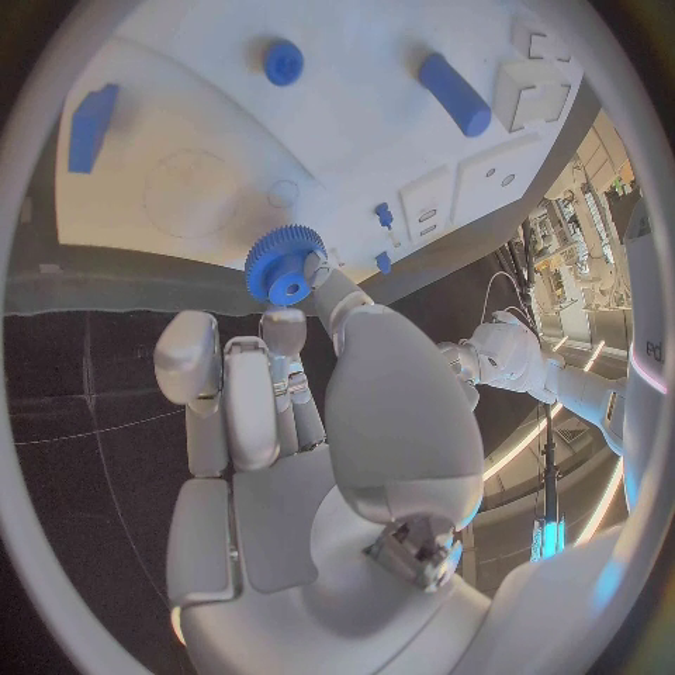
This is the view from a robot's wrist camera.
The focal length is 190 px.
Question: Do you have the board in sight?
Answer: Yes.

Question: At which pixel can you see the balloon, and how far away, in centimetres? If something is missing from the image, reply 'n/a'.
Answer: n/a

